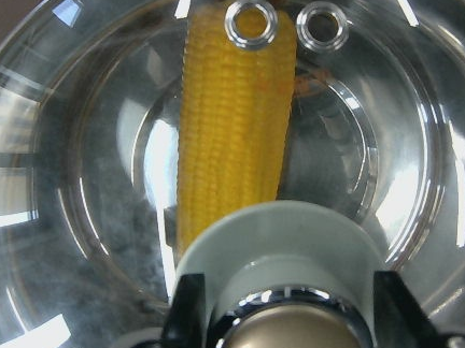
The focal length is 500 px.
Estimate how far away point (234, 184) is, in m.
0.220
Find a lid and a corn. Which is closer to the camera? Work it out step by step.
Lid: at (340, 72), depth ≈ 26.1 cm
Corn: at (238, 88), depth ≈ 21.0 cm
Comparison: 21.0 < 26.1
Closer to the camera: corn
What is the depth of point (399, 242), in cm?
27.8
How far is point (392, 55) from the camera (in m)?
0.241
